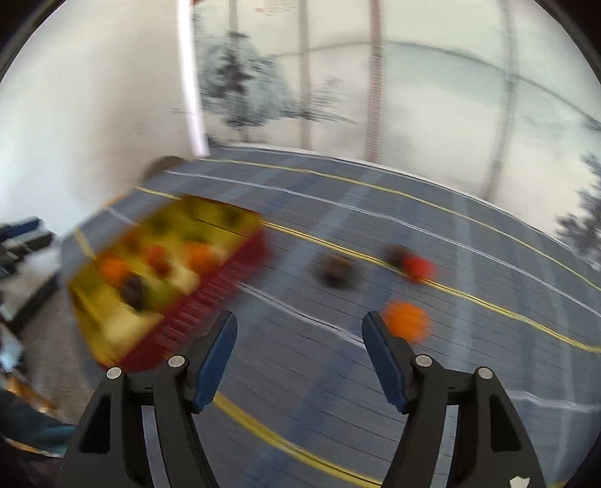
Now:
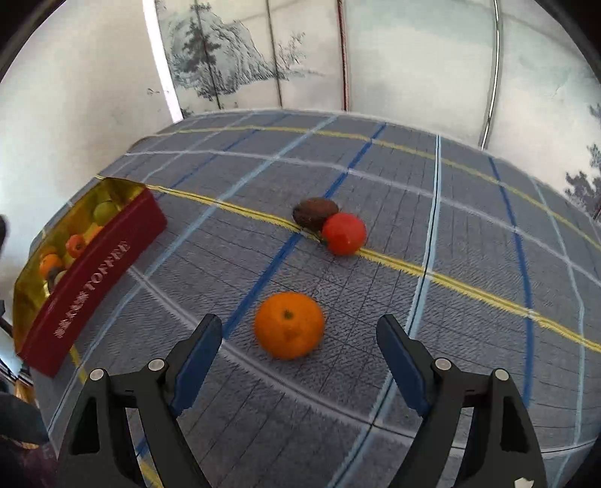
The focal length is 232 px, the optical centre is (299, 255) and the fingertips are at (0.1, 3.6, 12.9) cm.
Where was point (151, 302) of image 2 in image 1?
[292, 319]
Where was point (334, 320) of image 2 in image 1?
[433, 326]
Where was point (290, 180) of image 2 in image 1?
[366, 227]
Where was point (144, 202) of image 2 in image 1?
[258, 229]
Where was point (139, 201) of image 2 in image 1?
[254, 228]
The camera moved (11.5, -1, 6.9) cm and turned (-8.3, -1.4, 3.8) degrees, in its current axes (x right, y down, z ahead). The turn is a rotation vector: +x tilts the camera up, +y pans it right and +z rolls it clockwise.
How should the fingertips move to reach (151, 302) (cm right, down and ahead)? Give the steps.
Match in image 1: (292, 319)
Lens distortion: too large to triangulate
Estimated depth ≈ 15.5 cm
Right of the camera ≈ -11.9 cm
Down from the camera ≈ 3.8 cm
From the fingertips = (right, down, depth) - fingertips = (-11.9, 3.8, 15.5) - (0.1, 3.6, 12.9) = (-12.0, 0.2, 2.6) cm
If I closed now, would that point be between the fingertips? no
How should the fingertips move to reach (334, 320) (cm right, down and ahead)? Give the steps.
Match in image 1: (433, 326)
Lens distortion: too large to triangulate
Estimated depth ≈ 13.7 cm
Right of the camera ≈ 2.1 cm
Down from the camera ≈ 4.0 cm
From the fingertips = (right, down, depth) - fingertips = (2.1, 4.0, 13.7) - (0.1, 3.6, 12.9) = (2.0, 0.4, 0.8) cm
If I closed now, would that point be between the fingertips? maybe
